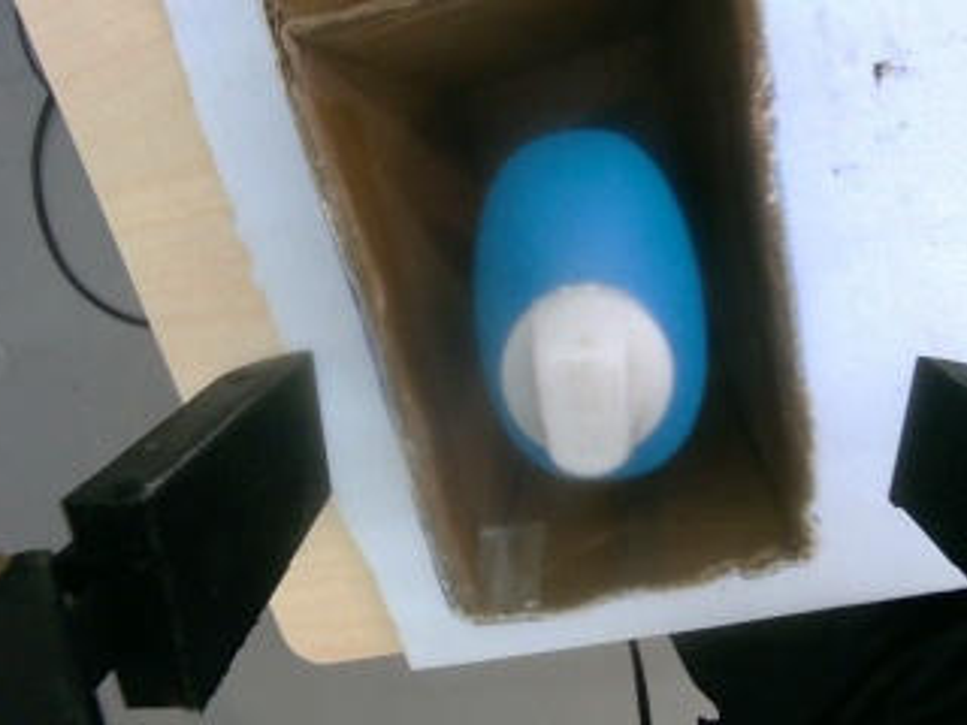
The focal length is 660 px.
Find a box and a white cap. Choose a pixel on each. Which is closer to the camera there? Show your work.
Box: at (403, 86), depth ≈ 21.2 cm
White cap: at (584, 364), depth ≈ 12.9 cm
Comparison: 12.9 < 21.2
Closer: white cap
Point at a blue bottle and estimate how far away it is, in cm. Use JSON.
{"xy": [584, 279], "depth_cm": 14.1}
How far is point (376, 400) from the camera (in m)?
0.355
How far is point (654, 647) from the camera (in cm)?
118.0
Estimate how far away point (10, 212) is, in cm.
105.2
